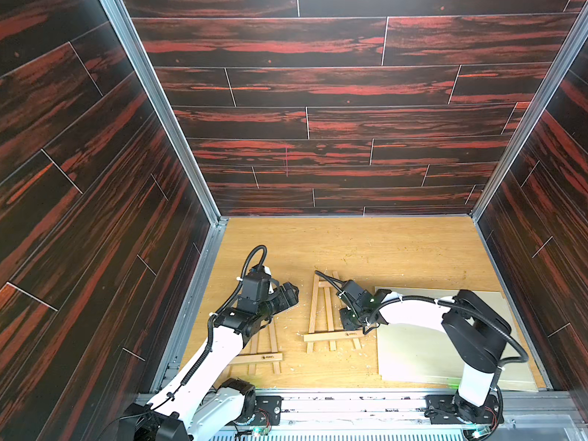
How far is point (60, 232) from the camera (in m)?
0.55
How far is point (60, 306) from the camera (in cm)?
54.9
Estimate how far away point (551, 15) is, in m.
0.70
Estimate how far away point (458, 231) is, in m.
1.17
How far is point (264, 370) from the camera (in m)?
0.82
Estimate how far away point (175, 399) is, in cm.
42.6
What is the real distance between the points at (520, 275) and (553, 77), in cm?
62.1
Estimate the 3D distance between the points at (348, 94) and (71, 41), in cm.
65.1
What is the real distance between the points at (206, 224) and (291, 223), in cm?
39.1
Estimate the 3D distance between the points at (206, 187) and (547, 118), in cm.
123.3
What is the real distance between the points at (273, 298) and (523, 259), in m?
0.85
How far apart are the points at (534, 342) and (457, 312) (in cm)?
61.0
